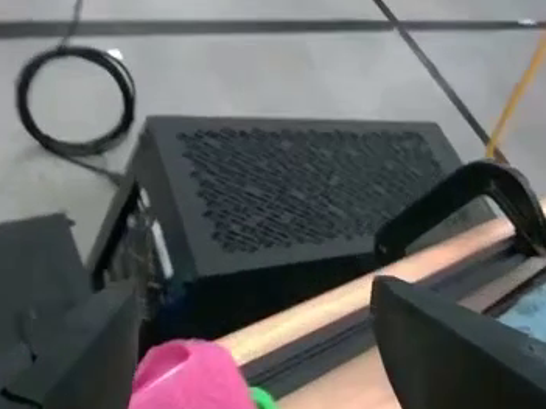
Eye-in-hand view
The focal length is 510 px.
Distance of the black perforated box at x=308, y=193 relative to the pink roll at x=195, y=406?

55.8 cm

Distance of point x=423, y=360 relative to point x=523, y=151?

248.0 cm

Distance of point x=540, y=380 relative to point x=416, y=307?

2.7 cm

